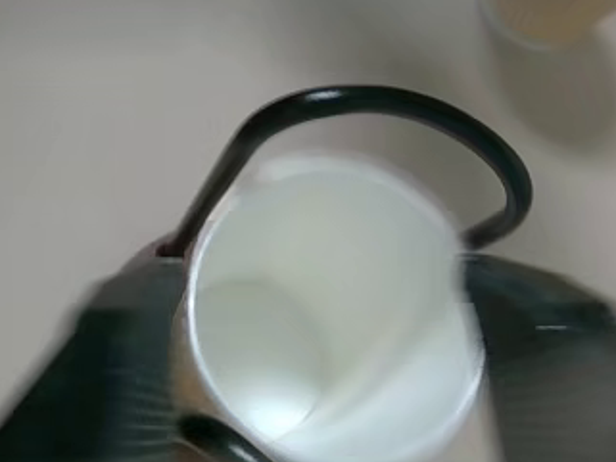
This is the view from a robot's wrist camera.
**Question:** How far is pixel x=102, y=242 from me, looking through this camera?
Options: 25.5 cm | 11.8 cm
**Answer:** 25.5 cm

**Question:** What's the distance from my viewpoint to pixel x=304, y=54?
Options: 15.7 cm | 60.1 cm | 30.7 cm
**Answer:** 30.7 cm

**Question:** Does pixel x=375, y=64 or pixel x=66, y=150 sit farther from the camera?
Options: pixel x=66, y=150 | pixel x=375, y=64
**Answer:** pixel x=375, y=64

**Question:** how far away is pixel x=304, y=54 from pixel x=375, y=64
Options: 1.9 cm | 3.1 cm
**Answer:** 3.1 cm

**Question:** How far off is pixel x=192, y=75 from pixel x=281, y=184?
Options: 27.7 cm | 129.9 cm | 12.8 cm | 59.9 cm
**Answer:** 12.8 cm

